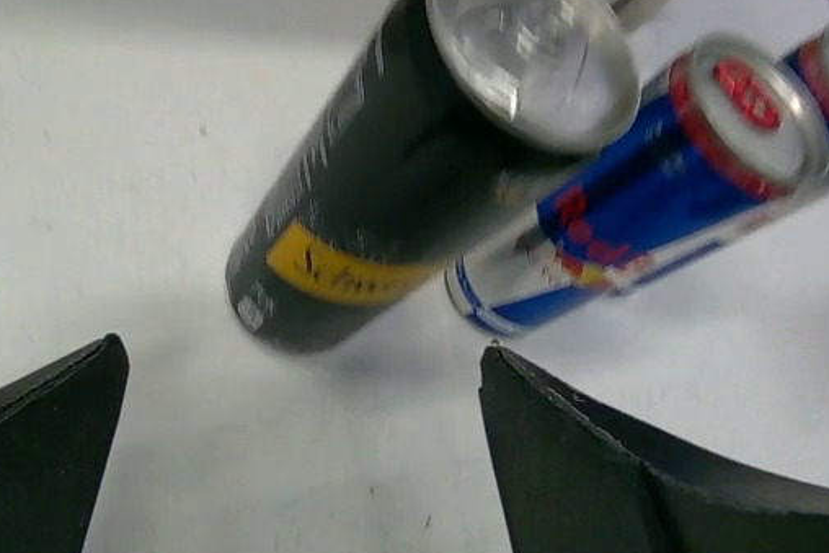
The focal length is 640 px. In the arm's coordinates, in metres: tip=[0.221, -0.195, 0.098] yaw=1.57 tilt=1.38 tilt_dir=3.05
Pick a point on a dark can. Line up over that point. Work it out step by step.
Dark can: at (493, 77)
Going straight down, the gripper lands at: (211, 438)
Error right in the image ≈ 0.015 m
Error up in the image ≈ 0.037 m
Image right, in the arm's axes = (cos(yaw), sin(yaw)) = (cos(1.57), sin(1.57)) = (0.001, 1.000)
Image up, in the arm's axes = (-sin(yaw), cos(yaw)) = (-1.000, 0.001)
Move = error right × image right + error up × image up = 0.015 × (0.001, 1.000) + 0.037 × (-1.000, 0.001) = (-0.037, 0.015) m
Goal = tip + move = (0.221, -0.195) + (-0.037, 0.015) = (0.184, -0.180) m
Distance to move = √((-0.037)² + 0.015²) = 0.040 m
Lined up before moving (within 0.02 m)? 0.040 ≥ 0.02, so no
